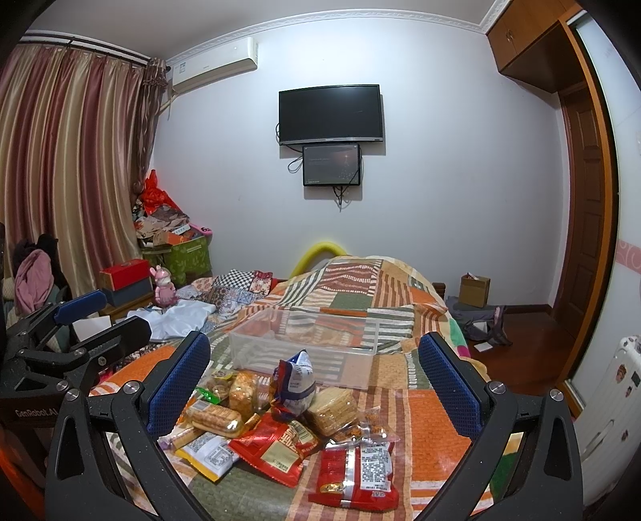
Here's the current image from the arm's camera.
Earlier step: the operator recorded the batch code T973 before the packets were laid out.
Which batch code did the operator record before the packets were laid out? The operator recorded the batch code T973.
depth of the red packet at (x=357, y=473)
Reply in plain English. It's about 18.8 centimetres away.
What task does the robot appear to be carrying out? Sorting packaged snacks on a bed
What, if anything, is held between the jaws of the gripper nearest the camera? Nothing
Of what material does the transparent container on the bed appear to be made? Plastic
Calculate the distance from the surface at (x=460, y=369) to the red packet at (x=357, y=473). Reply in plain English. Looks like 20.9 centimetres.
